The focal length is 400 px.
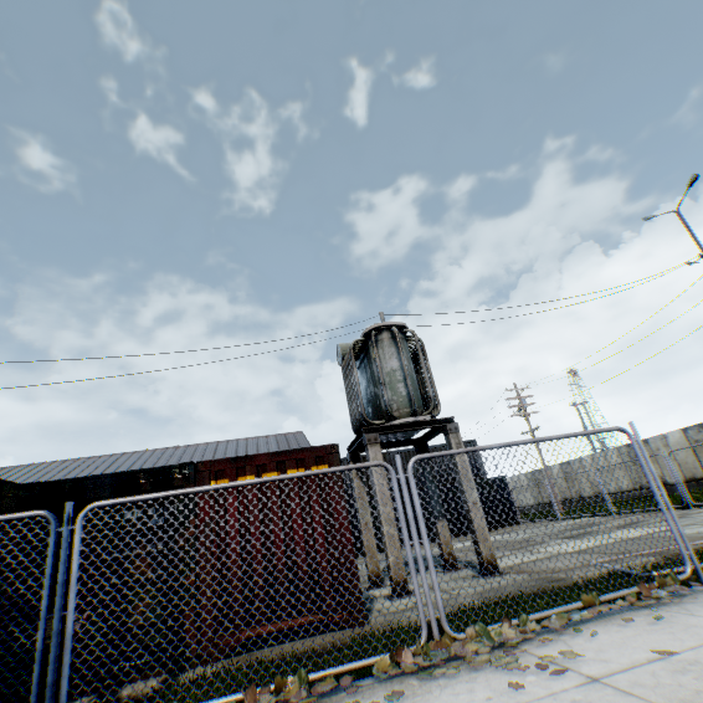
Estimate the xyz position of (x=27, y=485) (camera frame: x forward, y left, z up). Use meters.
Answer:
(6.32, 5.23, -2.22)

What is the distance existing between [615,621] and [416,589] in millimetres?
2271

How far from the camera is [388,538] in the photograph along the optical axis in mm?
8622

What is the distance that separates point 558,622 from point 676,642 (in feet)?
3.81

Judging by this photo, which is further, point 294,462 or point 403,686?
point 294,462

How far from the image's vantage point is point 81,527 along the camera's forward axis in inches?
163

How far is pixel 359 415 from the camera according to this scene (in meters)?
10.8

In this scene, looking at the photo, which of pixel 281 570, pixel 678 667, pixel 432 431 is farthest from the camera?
pixel 432 431

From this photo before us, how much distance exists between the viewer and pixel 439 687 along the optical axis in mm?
3583

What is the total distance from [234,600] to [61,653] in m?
2.41

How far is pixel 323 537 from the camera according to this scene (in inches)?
271

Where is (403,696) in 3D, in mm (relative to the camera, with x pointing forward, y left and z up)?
(3538, -465, -3157)

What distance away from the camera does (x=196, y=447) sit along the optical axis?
5769 cm

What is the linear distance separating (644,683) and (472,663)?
4.62 feet

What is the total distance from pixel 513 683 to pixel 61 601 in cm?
425

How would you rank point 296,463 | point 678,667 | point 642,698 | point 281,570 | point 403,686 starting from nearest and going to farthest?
point 642,698
point 678,667
point 403,686
point 281,570
point 296,463

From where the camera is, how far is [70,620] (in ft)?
12.4

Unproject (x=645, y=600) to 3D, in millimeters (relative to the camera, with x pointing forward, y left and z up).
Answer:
(4774, -3548, -3056)

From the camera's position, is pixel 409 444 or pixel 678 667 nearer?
pixel 678 667

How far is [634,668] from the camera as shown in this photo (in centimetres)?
327

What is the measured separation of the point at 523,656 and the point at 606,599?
1.66m

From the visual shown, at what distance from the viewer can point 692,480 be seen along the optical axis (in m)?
23.0

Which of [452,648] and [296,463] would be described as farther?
[296,463]
